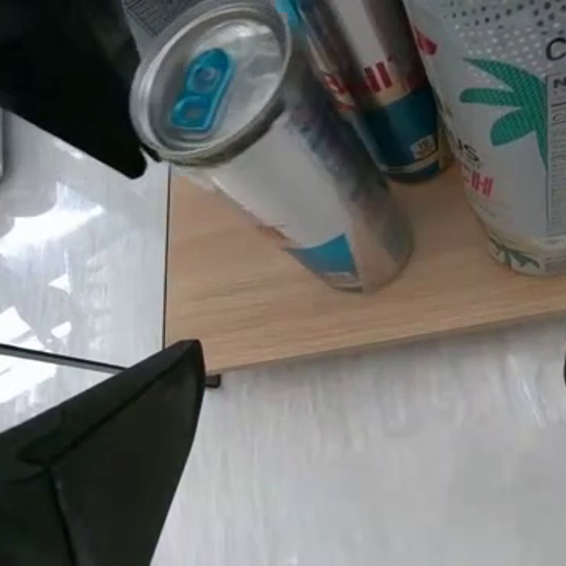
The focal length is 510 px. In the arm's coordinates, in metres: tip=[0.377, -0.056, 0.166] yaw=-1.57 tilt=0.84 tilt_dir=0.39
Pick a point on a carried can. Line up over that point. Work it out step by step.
Carried can: pixel (543, 68)
Spot straight below the gripper: (486, 444)
Offset right in the picture ≈ 0.040 m
Offset up in the picture ≈ 0.054 m
Picture right, in the arm's axes = (cos(yaw), sin(yaw)) = (cos(-1.57), sin(-1.57)) = (0.001, -1.000)
Picture up, in the arm's axes = (-sin(yaw), cos(yaw)) = (1.000, 0.001)
Move = offset right × picture right + offset up × picture up = 0.040 × (0.001, -1.000) + 0.054 × (1.000, 0.001) = (0.054, -0.040) m
New position = tip + move = (0.377, -0.056) + (0.054, -0.040) = (0.431, -0.096) m
Length of the move = √(0.054² + (-0.040)²) = 0.067 m
Lined up before moving (within 0.02 m)? 0.067 ≥ 0.02, so no
